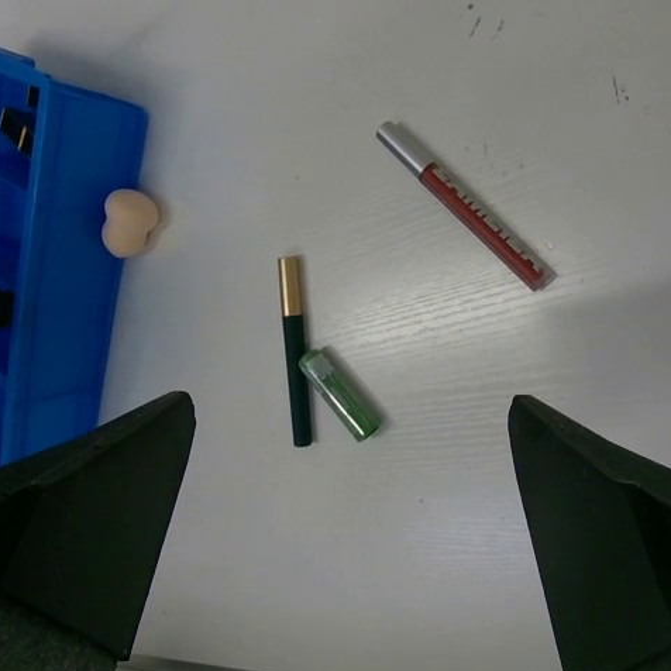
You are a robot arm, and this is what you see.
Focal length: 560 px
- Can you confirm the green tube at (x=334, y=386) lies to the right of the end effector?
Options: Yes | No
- No
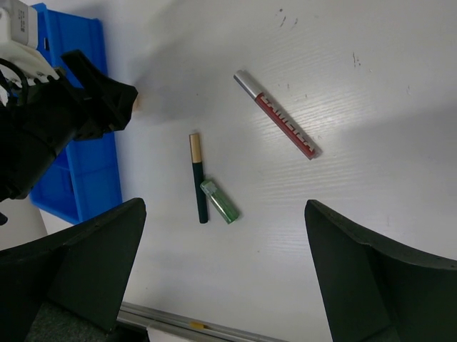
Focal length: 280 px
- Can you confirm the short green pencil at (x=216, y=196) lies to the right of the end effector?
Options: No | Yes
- No
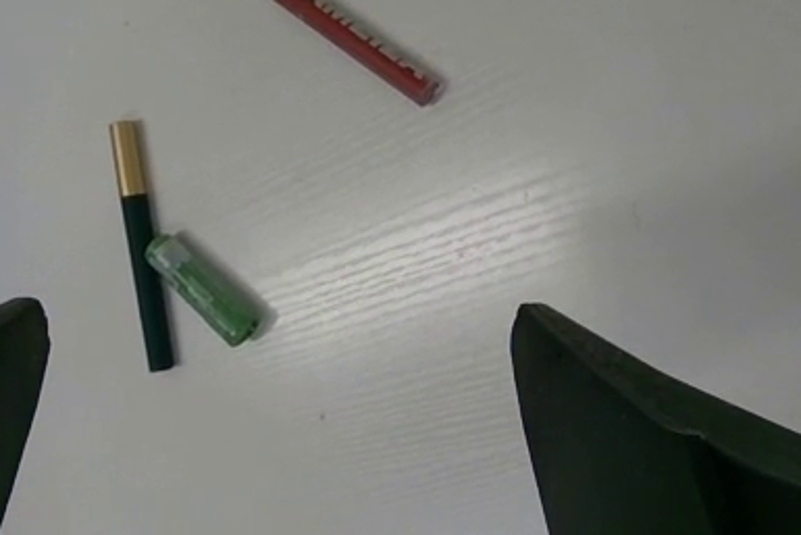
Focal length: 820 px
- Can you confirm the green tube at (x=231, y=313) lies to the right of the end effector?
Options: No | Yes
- No
